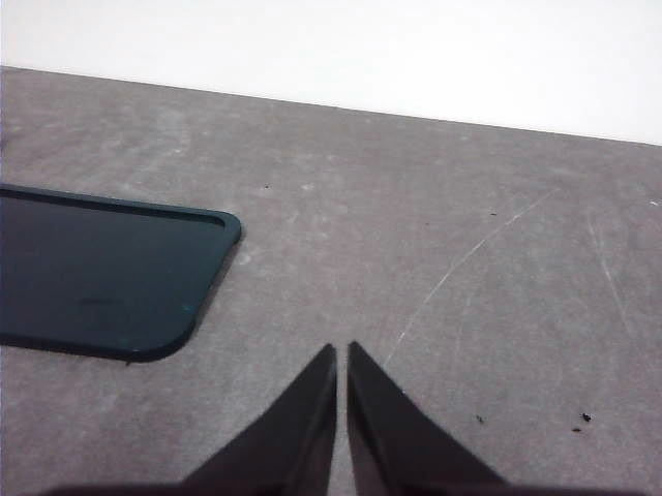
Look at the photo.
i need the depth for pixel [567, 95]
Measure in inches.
Its depth is about 26.4 inches.
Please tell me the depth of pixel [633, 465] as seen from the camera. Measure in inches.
It's roughly 9.4 inches from the lens.
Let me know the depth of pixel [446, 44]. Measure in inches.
Its depth is about 25.5 inches.
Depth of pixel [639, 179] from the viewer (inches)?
Around 22.9 inches.
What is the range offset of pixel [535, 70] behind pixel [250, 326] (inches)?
About 14.2 inches.
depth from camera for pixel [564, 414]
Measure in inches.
Depth: 10.3 inches.
